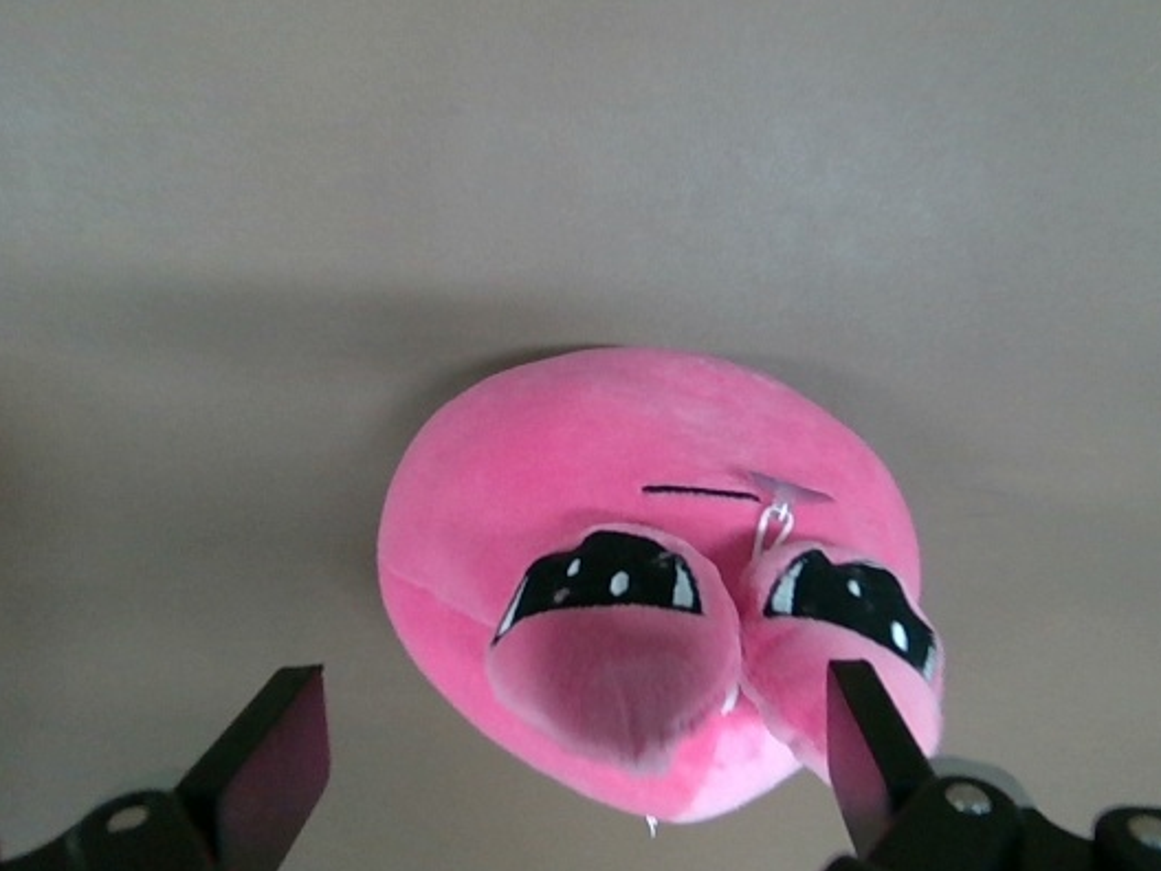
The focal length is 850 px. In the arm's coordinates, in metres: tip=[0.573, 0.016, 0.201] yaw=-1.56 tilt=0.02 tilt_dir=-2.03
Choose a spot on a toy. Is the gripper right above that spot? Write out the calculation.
Toy: pixel (629, 476)
Where the gripper would land: (581, 628)
Offset right in the picture: about 0.012 m
Offset up in the picture: about 0.019 m
Picture right, in the arm's axes = (cos(yaw), sin(yaw)) = (cos(-1.56), sin(-1.56)) = (0.011, -1.000)
Picture up, in the arm's axes = (-sin(yaw), cos(yaw)) = (1.000, 0.011)
Move = offset right * picture right + offset up * picture up = 0.012 * (0.011, -1.000) + 0.019 * (1.000, 0.011) = (0.019, -0.012) m
Goal = tip + move = (0.573, 0.016) + (0.019, -0.012) = (0.592, 0.004) m
Length of the move = sqrt(0.019^2 + (-0.012)^2) = 0.022 m
Lined up (within 0.02 m)? 0.022 >= 0.02, so no
